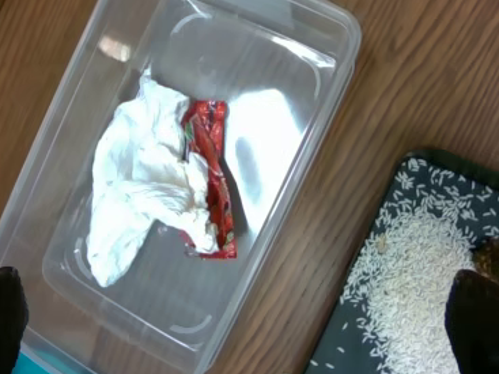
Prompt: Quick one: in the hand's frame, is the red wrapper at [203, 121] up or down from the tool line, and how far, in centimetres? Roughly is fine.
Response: The gripper should go 8 centimetres down.

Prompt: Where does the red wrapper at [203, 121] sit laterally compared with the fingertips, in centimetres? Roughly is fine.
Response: My estimate is 3 centimetres to the left.

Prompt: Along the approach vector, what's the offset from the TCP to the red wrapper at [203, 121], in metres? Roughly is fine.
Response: 0.29 metres more.

